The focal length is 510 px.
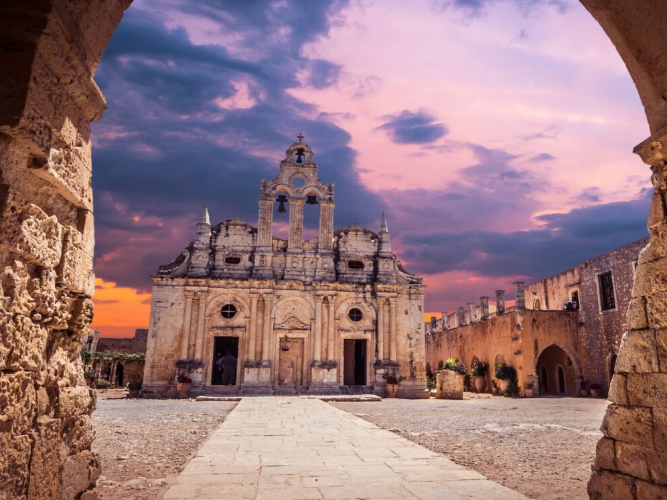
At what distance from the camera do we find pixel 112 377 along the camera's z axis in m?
32.8

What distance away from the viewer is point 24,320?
2.35 m

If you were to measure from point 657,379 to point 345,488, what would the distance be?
8.15 feet

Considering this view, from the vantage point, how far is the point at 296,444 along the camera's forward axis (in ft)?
22.3

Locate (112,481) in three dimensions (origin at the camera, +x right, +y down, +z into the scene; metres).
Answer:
(-2.13, 2.25, 5.10)

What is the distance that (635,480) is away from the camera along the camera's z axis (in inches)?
120

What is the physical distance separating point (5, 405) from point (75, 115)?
4.96ft

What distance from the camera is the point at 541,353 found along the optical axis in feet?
83.5

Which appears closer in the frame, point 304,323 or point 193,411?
point 193,411

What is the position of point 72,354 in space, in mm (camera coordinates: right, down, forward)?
(-1460, 587, 2961)

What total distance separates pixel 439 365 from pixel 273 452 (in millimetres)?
32396

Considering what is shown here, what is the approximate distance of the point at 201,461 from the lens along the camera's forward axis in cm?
536

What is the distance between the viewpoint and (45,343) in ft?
8.45

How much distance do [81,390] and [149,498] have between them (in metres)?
1.98

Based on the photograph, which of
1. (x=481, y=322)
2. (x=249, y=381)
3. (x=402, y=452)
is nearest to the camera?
(x=402, y=452)

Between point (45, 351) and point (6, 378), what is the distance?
1.29 ft

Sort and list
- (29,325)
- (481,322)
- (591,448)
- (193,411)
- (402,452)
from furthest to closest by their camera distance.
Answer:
1. (481,322)
2. (193,411)
3. (591,448)
4. (402,452)
5. (29,325)

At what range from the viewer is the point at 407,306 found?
1022 inches

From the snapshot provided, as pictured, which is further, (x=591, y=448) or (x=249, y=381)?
(x=249, y=381)

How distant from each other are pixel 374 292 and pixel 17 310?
23.9 meters

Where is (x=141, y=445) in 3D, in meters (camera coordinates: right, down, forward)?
(-2.80, 2.88, 7.70)

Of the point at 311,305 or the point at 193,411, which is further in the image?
the point at 311,305

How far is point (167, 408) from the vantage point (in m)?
15.9
